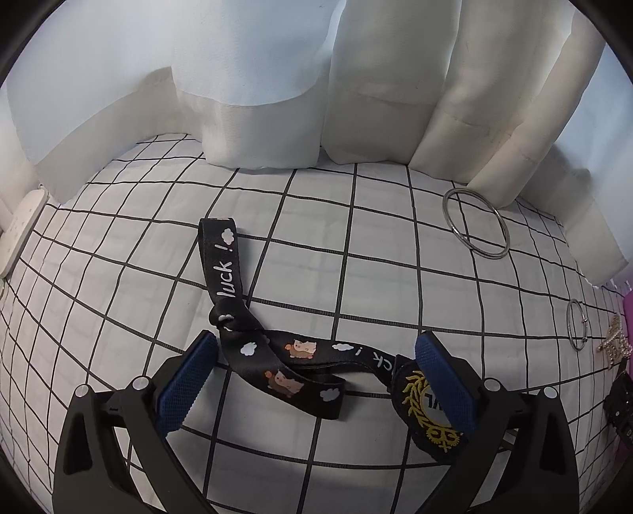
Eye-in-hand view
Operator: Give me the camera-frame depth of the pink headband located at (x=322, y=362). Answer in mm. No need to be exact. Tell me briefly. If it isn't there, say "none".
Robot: none
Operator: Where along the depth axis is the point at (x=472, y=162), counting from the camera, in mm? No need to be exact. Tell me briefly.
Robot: Looks like 166 millimeters.
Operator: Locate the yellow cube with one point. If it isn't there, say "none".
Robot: none
